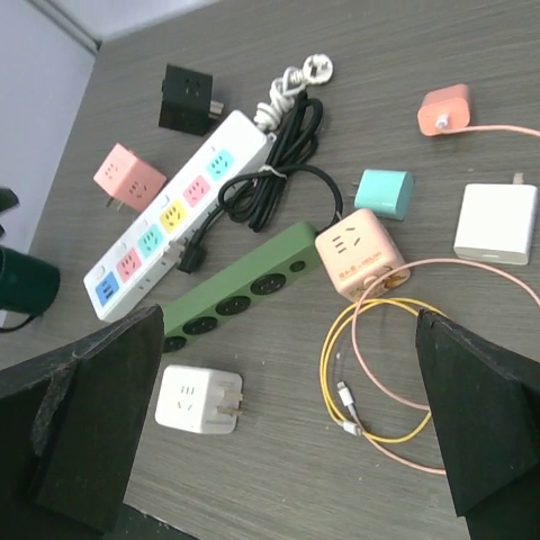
Operator: Test: the black plug adapter at (188, 109) width greater than 2 in? Return a boolean.
Robot: true
Operator: If you measured the white power strip at (149, 248) with a tape, what would you get along its longest side? Use a full sentence.
Robot: The true length of the white power strip at (149, 248), not its pixel size, is 11.7 in.
Operator: What's the camera's distance to the pink plug at (131, 182)? Use a full sentence.
Robot: The pink plug at (131, 182) appears at a camera distance of 22.1 in.
